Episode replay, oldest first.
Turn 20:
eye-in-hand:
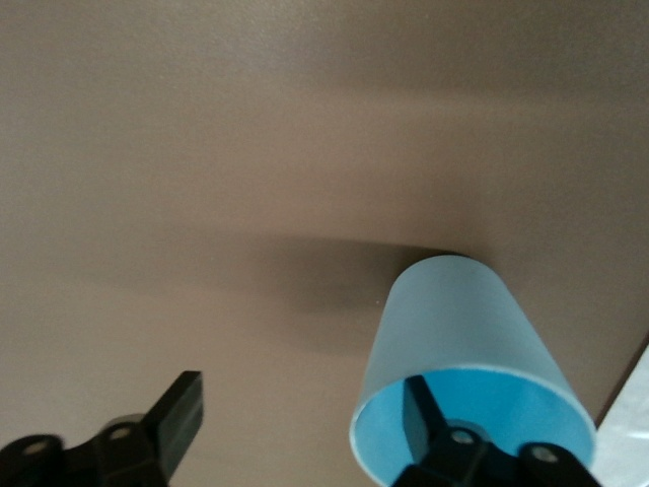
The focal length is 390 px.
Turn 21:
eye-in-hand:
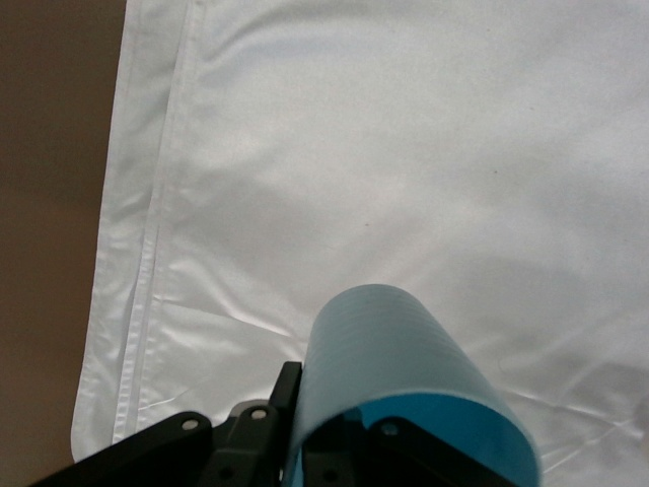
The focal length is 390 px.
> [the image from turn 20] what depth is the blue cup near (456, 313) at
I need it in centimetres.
13.5 cm
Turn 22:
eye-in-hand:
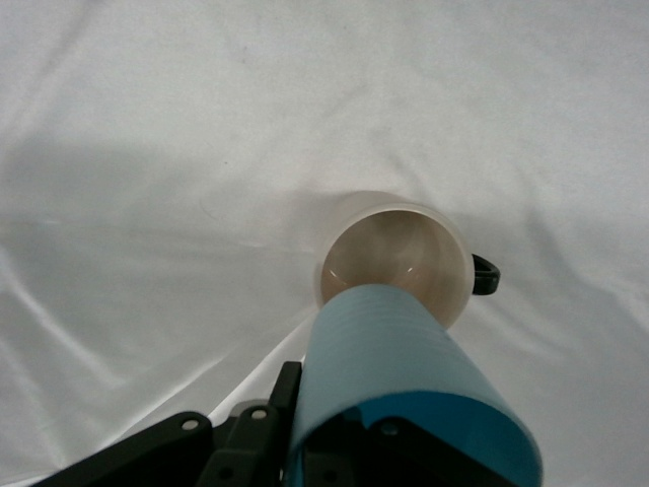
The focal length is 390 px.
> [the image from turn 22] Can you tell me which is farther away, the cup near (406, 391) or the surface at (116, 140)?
the surface at (116, 140)
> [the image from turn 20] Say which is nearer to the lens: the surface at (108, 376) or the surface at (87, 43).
the surface at (87, 43)
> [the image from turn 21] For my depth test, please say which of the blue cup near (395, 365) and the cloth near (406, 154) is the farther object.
the cloth
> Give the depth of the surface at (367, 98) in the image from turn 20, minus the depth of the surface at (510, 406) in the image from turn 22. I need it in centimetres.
-19.3 cm
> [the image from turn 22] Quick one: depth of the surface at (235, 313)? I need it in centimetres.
31.7 cm
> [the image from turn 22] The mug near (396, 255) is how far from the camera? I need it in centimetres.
29.6 cm
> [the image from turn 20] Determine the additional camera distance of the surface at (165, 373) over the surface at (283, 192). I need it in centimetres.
7.8 cm
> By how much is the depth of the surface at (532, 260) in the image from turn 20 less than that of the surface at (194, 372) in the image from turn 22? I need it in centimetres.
14.8 cm
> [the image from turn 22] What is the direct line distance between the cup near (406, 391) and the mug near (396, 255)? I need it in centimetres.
19.3 cm
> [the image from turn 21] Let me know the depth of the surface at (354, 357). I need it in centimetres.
13.0 cm
